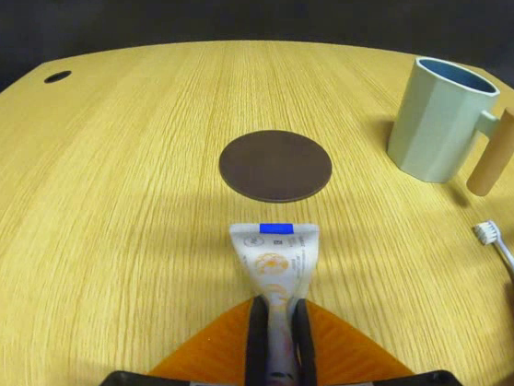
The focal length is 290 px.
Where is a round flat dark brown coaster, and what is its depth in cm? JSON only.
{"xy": [274, 165], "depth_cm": 23.9}
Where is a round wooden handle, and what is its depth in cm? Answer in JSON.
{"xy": [498, 154], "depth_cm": 16.9}
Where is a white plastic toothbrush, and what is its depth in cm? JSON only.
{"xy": [500, 251], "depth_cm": 17.8}
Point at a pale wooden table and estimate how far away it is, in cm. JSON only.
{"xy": [58, 210], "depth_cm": 18.4}
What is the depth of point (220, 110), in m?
0.30
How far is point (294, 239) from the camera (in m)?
0.14
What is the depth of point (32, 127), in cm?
26.7
